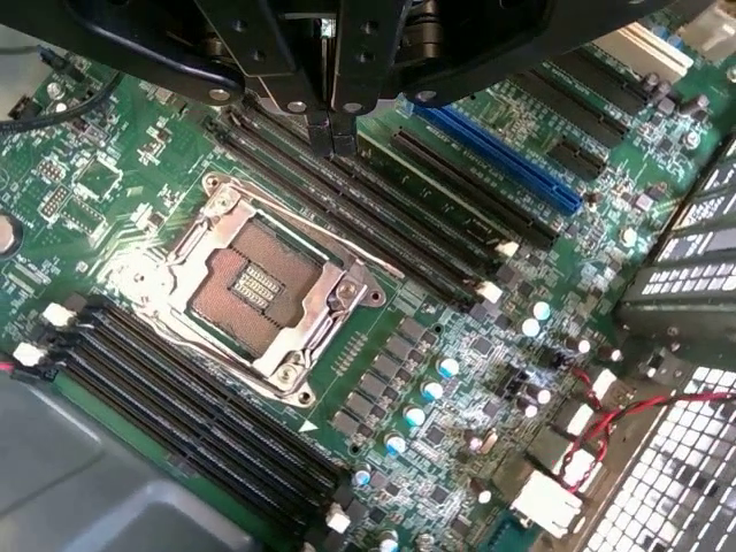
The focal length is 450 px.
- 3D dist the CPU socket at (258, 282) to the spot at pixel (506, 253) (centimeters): 11.2
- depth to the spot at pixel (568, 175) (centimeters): 21.7
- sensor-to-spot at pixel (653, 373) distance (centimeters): 18.3
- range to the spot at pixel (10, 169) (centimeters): 21.0
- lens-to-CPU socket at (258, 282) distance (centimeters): 20.9
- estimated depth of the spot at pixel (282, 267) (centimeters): 20.7
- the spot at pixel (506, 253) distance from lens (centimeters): 19.3
